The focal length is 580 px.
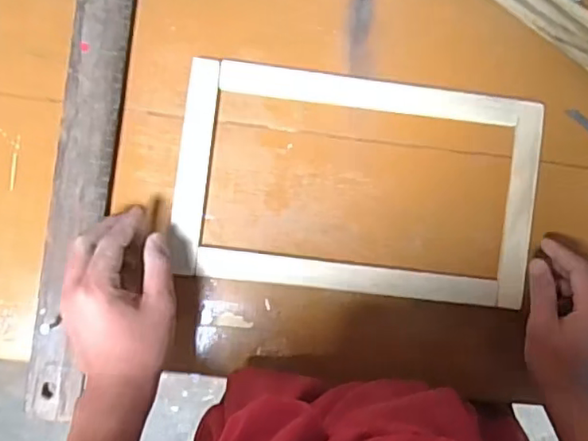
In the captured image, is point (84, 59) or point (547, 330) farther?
point (84, 59)

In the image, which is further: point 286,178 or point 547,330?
point 286,178

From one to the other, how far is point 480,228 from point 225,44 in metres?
0.310

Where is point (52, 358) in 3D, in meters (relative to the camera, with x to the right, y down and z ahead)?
(-0.223, 0.129, 0.571)

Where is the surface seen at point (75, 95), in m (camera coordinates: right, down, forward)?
(-0.198, -0.115, 0.565)

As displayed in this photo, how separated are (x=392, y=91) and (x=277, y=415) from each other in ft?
1.111

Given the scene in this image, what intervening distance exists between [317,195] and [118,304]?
0.208 metres

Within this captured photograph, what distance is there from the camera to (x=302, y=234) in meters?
0.577

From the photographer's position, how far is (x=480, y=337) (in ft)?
1.834

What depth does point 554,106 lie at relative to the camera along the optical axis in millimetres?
573

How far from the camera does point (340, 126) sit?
0.574 metres

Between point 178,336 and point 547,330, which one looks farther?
point 178,336

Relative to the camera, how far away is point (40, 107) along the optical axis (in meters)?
0.594

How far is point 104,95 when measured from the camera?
1.872 feet

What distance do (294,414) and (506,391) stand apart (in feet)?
0.886

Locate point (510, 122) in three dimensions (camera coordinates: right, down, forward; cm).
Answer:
(21.7, -9.8, 56.2)

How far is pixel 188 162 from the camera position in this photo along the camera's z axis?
57.6cm

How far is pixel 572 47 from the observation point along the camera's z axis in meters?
0.549

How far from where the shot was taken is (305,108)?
57.4 cm

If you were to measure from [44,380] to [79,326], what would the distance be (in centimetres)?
11.6

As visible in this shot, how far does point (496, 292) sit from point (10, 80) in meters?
0.513
